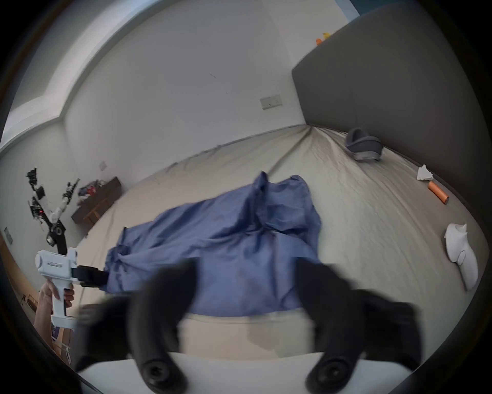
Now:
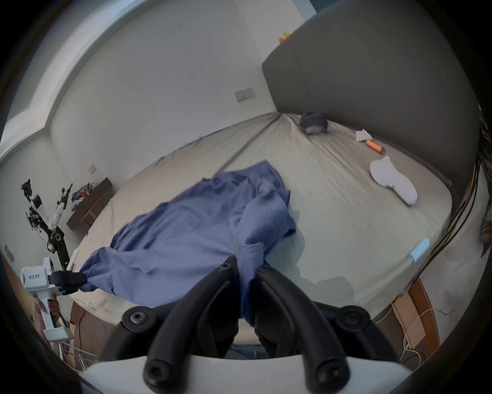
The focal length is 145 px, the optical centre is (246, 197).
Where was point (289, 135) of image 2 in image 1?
[332, 158]
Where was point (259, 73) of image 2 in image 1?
[288, 79]
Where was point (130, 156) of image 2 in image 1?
[141, 157]
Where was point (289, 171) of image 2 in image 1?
[349, 226]
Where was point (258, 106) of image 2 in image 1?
[286, 117]
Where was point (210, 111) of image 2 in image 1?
[231, 117]
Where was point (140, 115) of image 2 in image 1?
[155, 115]
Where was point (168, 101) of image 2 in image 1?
[186, 103]
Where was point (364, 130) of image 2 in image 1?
[424, 166]
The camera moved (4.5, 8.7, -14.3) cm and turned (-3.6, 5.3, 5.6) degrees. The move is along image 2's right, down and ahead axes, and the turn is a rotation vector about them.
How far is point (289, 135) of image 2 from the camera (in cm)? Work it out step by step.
In image 1: (332, 158)
Lens distortion: too large to triangulate
Estimated depth ~ 56.8 cm
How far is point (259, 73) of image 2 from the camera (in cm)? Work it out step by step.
In image 1: (288, 79)
Lens distortion: too large to triangulate
Estimated depth ~ 103.3 cm
